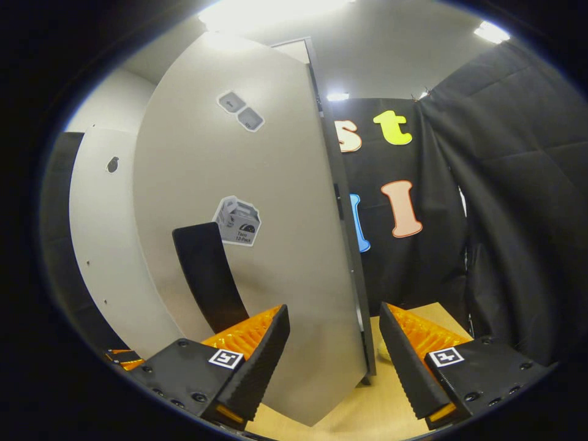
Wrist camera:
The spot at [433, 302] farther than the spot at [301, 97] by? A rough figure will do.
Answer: 0.53 metres
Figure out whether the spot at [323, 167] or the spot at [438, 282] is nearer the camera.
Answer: The spot at [323, 167]
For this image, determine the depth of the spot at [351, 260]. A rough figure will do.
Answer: 0.27 metres
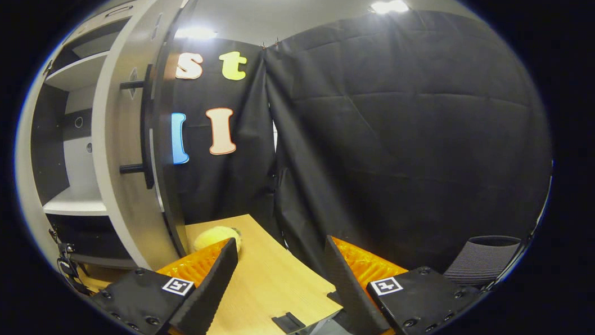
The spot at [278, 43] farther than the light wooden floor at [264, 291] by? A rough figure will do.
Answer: 0.51 metres
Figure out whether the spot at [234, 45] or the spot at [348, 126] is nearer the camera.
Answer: The spot at [348, 126]
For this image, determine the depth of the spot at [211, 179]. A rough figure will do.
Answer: 0.94 metres
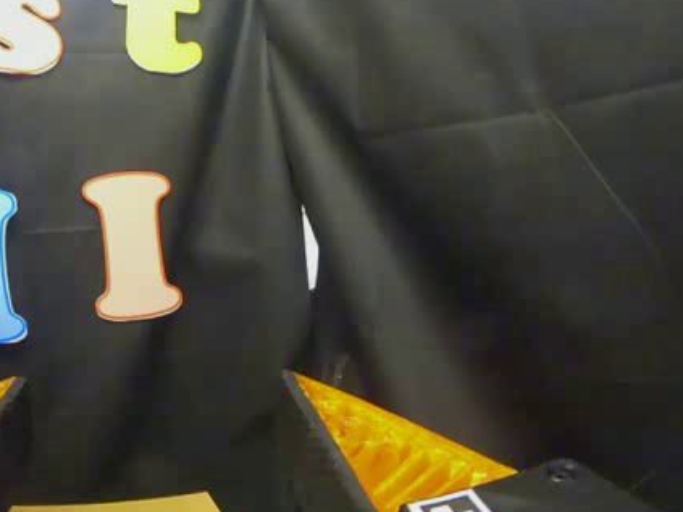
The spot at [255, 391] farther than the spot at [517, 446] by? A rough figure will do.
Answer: 0.33 metres
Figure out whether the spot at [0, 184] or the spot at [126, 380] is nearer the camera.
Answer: The spot at [0, 184]
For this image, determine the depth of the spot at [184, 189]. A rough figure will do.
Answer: 0.94 metres
